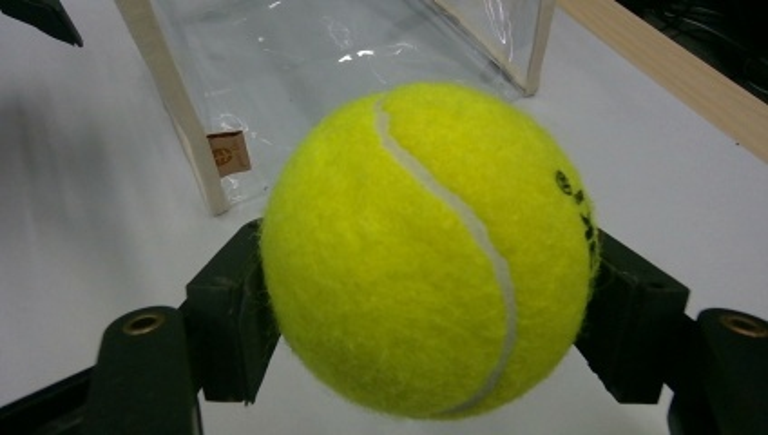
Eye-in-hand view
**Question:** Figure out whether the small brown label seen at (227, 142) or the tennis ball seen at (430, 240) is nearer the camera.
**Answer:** tennis ball

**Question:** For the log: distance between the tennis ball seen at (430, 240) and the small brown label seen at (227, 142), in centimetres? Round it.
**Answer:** 17

